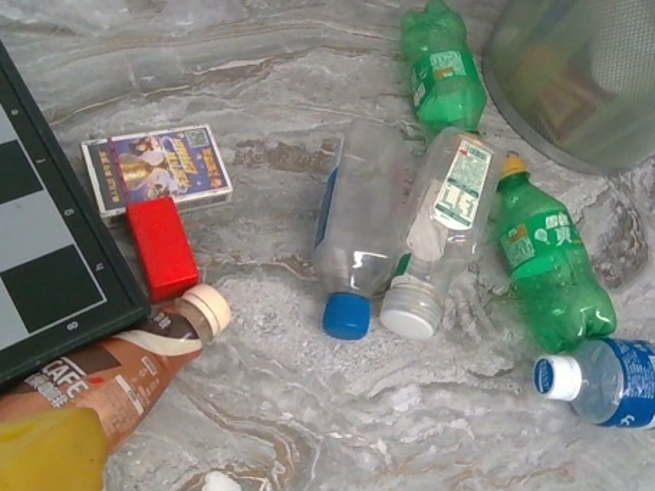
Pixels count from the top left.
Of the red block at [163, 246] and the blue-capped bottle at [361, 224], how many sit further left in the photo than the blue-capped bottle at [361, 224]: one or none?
One
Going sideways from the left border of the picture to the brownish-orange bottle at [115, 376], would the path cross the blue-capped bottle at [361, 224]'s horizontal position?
No
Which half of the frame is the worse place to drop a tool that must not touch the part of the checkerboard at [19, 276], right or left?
Left
